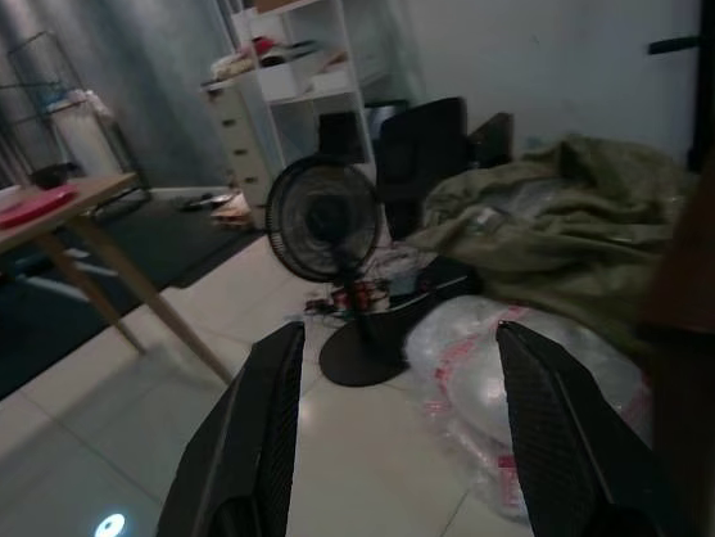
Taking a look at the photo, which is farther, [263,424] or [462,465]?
[462,465]

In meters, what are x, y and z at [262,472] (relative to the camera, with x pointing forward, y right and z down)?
(0.071, -0.013, 0.028)

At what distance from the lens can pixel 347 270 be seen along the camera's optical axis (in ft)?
4.164

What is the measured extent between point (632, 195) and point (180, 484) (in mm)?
1134

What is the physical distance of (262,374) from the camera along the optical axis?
0.281ft

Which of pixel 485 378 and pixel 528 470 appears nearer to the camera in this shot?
pixel 528 470

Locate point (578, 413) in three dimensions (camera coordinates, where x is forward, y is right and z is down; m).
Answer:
(0.079, 0.033, 0.022)

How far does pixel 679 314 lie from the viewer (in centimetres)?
32.2

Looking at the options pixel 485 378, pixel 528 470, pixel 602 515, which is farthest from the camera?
pixel 485 378

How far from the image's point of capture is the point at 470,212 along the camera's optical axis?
41.78 inches

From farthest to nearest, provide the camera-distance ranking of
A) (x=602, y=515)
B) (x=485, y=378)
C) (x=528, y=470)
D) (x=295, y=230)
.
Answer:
1. (x=295, y=230)
2. (x=485, y=378)
3. (x=528, y=470)
4. (x=602, y=515)

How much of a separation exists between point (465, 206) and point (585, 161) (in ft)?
0.840

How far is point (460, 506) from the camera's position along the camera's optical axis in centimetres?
95.5

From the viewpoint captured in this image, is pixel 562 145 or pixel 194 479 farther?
pixel 562 145

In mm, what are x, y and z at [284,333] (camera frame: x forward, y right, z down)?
(102, -14, 13)

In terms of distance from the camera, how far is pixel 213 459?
0.071 metres

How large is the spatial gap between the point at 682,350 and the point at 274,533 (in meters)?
0.323

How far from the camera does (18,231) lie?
103.0cm

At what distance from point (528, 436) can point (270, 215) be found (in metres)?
1.205

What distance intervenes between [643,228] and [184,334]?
1087 millimetres

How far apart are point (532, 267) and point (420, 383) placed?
330 millimetres

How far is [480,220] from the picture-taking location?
3.404ft

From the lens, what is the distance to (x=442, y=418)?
3.450 feet
